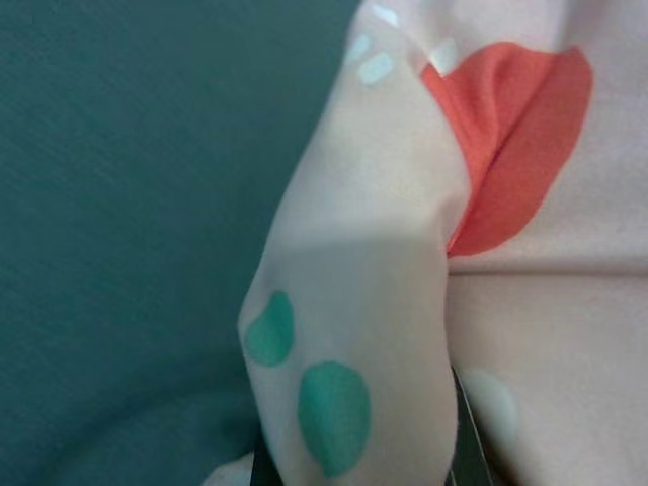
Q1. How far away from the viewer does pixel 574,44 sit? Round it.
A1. 0.09 m

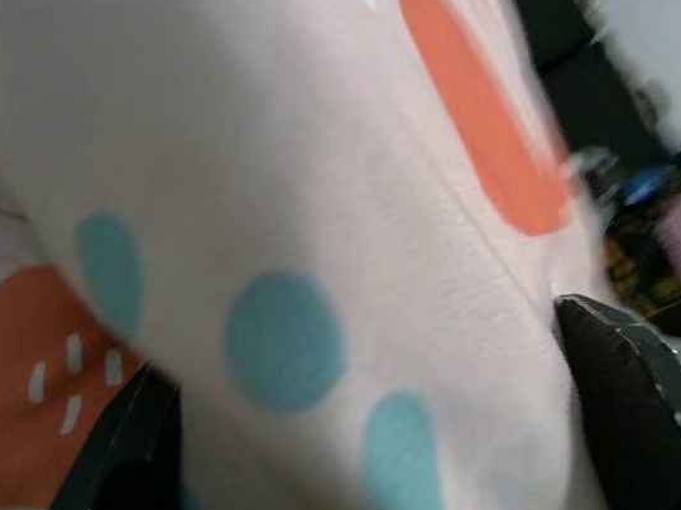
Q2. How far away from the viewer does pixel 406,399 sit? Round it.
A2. 0.06 m

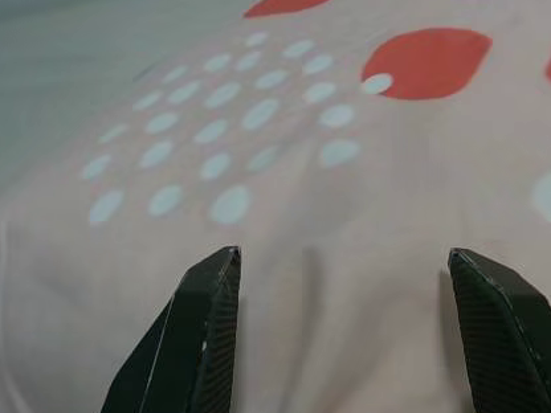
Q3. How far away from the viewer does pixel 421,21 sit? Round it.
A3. 0.19 m

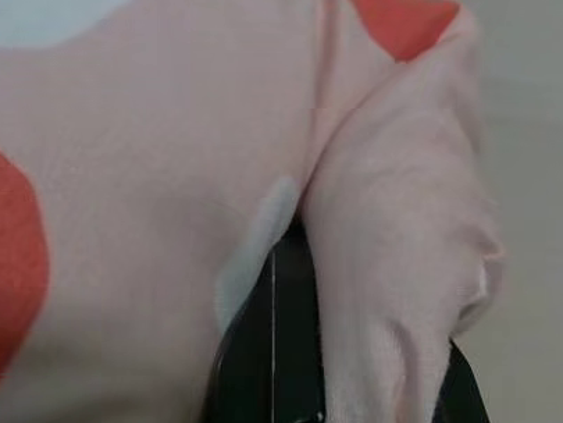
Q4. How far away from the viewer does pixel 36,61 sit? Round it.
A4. 0.08 m

